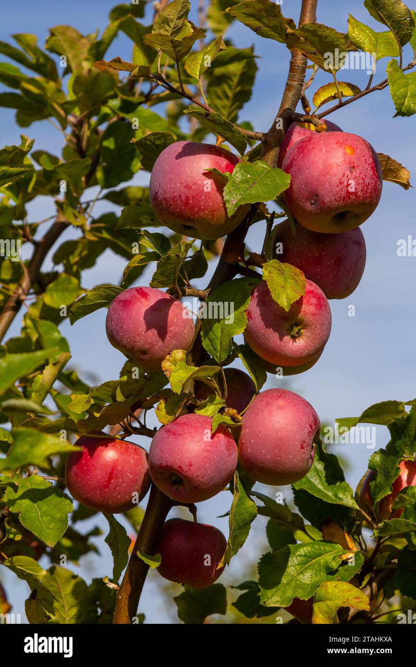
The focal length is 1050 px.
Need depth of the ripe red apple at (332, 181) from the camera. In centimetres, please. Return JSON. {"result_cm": 74.8}
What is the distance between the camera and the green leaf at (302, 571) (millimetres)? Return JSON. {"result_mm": 854}
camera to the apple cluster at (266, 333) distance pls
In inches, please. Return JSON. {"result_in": 30.4}
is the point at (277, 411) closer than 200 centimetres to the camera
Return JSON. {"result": true}
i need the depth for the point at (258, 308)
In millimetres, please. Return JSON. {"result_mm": 777}
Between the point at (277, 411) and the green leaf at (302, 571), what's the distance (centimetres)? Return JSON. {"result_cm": 16.6}
